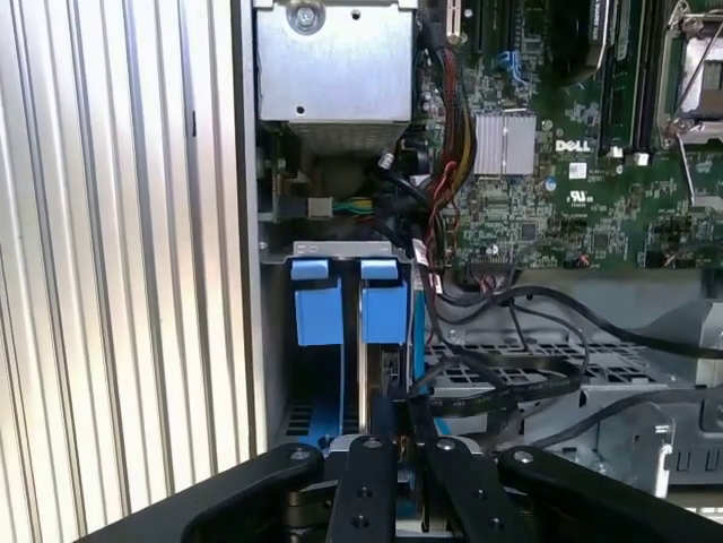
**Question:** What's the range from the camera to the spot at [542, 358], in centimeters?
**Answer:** Approximately 31.5 cm.

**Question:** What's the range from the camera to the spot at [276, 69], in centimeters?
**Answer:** Approximately 17.8 cm.

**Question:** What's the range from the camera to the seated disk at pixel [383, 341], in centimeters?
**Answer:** Approximately 20.8 cm.

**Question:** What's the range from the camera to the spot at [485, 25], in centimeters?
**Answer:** Approximately 31.5 cm.

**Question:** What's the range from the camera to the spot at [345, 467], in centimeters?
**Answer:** Approximately 9.5 cm.

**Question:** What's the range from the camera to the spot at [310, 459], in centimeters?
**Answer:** Approximately 9.7 cm.

